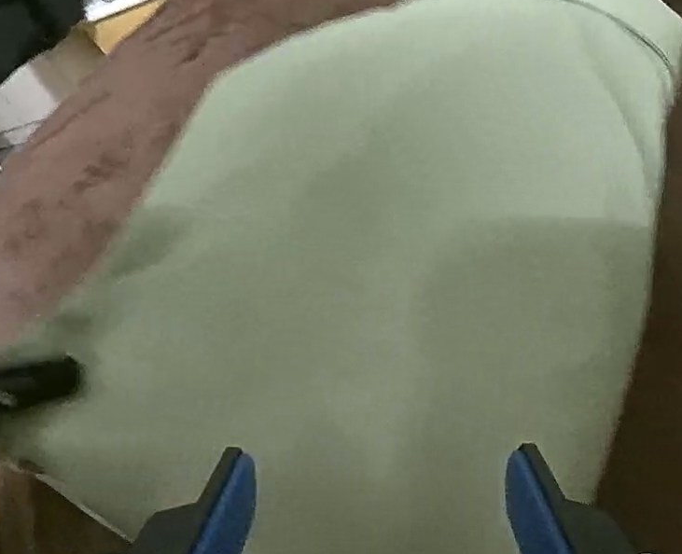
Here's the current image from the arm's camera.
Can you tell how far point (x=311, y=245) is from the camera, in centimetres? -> 22.3
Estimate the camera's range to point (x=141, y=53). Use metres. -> 0.621
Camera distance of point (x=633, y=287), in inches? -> 7.0
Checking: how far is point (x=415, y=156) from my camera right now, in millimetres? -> 230
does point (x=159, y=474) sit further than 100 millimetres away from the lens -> Yes
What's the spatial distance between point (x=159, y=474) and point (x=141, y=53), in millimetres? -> 580
